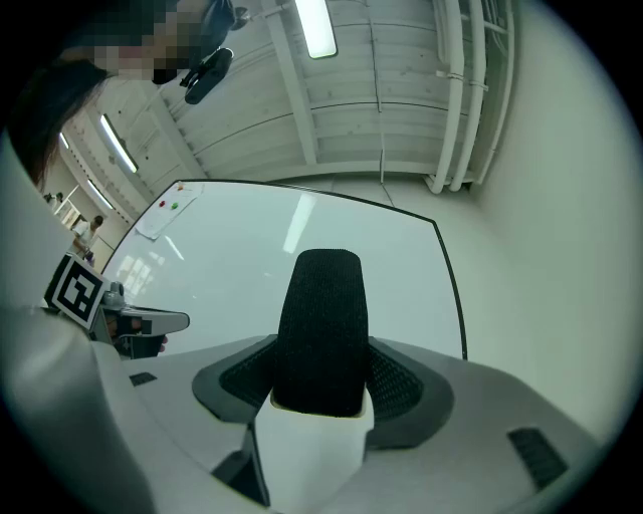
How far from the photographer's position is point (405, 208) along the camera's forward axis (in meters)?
1.14

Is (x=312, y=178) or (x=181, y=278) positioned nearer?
(x=181, y=278)

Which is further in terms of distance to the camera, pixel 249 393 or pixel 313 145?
pixel 313 145

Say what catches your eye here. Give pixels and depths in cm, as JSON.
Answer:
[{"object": "whiteboard", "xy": [251, 262], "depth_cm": 35.7}, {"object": "eraser", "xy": [323, 337], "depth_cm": 9.0}]

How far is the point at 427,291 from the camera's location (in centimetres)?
36.6

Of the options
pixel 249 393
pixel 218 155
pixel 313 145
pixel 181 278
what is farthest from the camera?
pixel 218 155

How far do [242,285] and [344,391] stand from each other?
0.32 meters

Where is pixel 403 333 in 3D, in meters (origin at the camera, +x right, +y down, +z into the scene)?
(0.185, 0.170, 0.305)

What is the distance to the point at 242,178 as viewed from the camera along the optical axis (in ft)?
5.70

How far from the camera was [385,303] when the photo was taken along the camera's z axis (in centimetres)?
34.1

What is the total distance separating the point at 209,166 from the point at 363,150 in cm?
198.8

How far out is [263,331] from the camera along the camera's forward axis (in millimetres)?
282

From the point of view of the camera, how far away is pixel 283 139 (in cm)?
131.9

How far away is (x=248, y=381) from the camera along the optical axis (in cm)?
6.6

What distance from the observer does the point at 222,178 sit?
1.76 metres

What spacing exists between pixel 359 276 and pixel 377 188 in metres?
1.51

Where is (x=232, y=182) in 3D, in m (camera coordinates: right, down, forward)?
(-0.367, -0.316, 0.526)

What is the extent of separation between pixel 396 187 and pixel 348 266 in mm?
1576
